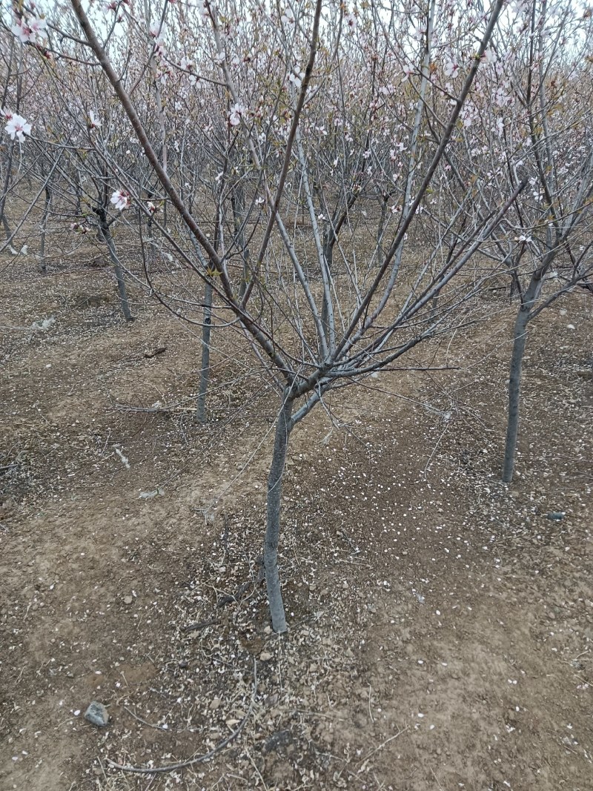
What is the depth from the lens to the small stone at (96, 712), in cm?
292.0
